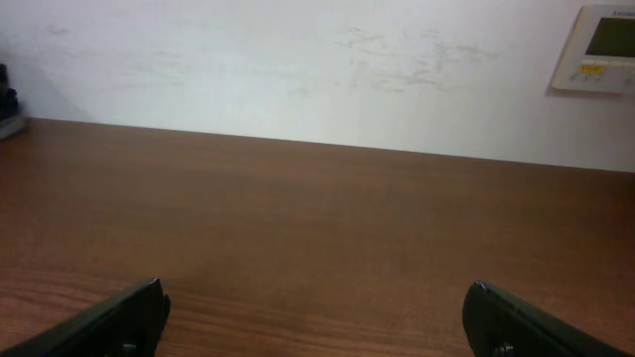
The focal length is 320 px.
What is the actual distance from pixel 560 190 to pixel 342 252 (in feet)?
1.317

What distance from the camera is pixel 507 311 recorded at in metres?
0.075

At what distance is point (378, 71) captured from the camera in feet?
1.826

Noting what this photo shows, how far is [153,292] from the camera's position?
88 mm

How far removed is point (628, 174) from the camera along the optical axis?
0.586 meters

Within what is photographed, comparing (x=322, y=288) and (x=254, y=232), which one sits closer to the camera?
(x=322, y=288)

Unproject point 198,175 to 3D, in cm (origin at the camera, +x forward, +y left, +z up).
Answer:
(49.9, 18.0, 0.4)

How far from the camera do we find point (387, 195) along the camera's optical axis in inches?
18.76

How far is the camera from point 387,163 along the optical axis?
0.570 meters

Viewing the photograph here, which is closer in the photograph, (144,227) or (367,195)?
(144,227)

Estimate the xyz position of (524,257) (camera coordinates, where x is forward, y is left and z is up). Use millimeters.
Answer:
(374, -246, -93)

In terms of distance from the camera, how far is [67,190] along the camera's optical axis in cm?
44.2

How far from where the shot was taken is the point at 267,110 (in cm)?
61.0

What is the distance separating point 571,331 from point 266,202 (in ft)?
1.308

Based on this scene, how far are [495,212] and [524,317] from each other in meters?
0.437

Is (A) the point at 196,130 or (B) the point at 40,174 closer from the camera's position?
(B) the point at 40,174

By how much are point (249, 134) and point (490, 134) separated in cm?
45.5
